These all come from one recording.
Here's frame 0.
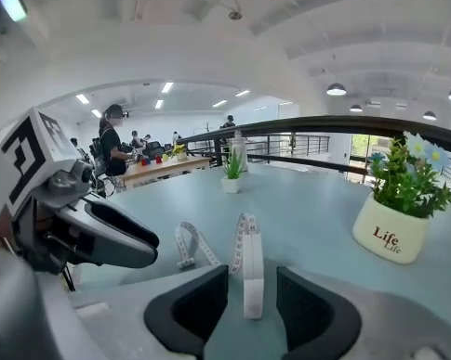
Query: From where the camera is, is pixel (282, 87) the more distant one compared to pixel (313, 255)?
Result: Yes.
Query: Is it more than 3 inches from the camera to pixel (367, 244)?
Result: Yes.
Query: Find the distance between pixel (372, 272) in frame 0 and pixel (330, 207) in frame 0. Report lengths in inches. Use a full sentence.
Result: distance from pixel (372, 272) in frame 0 to pixel (330, 207) in frame 0 is roughly 7.6 inches
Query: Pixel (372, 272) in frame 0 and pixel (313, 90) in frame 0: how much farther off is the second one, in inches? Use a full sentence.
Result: The depth gap between pixel (372, 272) in frame 0 and the farther pixel (313, 90) in frame 0 is 155.4 inches.
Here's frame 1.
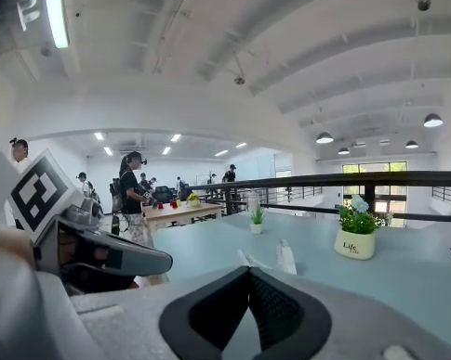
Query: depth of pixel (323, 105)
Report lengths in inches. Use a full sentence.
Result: From where the picture was taken, pixel (323, 105) is about 139.9 inches away.
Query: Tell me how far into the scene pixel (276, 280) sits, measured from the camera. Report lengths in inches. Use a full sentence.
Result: The range from the camera to pixel (276, 280) is 2.7 inches.
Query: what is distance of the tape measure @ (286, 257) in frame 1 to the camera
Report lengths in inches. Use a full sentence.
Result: The image puts the tape measure @ (286, 257) in frame 1 at a depth of 11.7 inches.
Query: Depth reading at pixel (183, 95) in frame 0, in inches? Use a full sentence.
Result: The range from the camera to pixel (183, 95) in frame 0 is 187.9 inches.
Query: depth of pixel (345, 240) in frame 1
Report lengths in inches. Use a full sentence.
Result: The depth of pixel (345, 240) in frame 1 is 11.7 inches.
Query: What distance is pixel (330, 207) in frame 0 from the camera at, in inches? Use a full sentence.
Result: Measured from the camera, pixel (330, 207) in frame 0 is 11.0 inches away.
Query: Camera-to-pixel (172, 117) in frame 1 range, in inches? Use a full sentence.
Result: From where the picture was taken, pixel (172, 117) in frame 1 is about 115.5 inches away.
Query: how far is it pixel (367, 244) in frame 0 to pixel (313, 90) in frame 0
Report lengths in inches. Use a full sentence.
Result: The direct distance between pixel (367, 244) in frame 0 and pixel (313, 90) in frame 0 works out to 230.6 inches.
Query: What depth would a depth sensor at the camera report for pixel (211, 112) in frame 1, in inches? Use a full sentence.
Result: From the lens, pixel (211, 112) in frame 1 is about 132.8 inches away.
